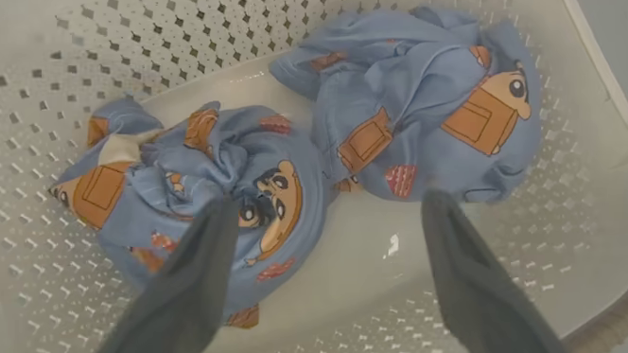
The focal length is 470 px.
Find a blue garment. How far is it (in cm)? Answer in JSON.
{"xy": [422, 82], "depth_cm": 23.0}
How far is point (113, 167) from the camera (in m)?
0.230
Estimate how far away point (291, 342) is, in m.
0.278
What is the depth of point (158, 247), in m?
0.207
